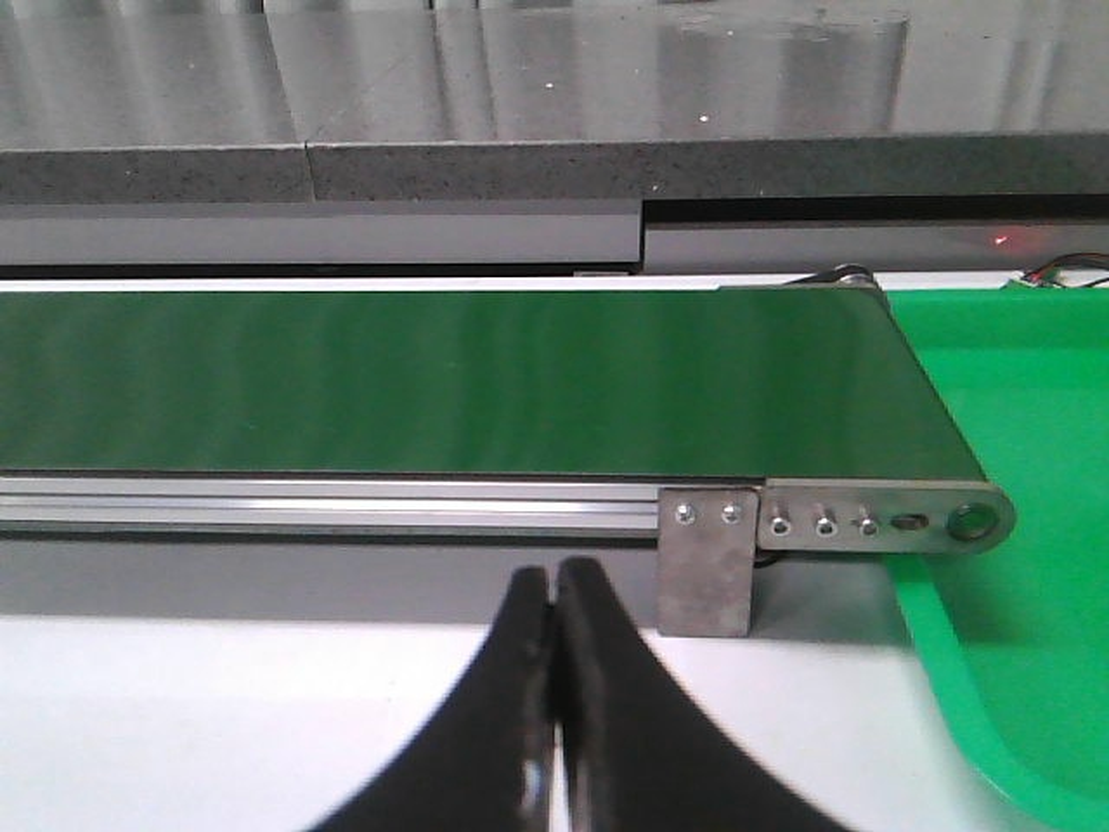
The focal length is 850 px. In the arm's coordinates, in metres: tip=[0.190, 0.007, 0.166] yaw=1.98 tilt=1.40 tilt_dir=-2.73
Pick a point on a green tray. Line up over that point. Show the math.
Green tray: pixel (1007, 623)
Where the gripper would land: below the picture
Error right in the picture ≈ 0.162 m
Error up in the picture ≈ 0.148 m
Picture right, in the arm's axes = (cos(yaw), sin(yaw)) = (cos(1.98), sin(1.98)) = (-0.398, 0.917)
Picture up, in the arm's axes = (-sin(yaw), cos(yaw)) = (-0.917, -0.398)
Move = error right × picture right + error up × picture up = 0.162 × (-0.398, 0.917) + 0.148 × (-0.917, -0.398) = (-0.200, 0.090) m
New position = tip + move = (0.190, 0.007) + (-0.200, 0.090) = (-0.010, 0.097) m
Distance to move = √((-0.200)² + 0.090²) = 0.219 m
Lined up to begin with (within 0.02 m)? 0.219 ≥ 0.02, so no
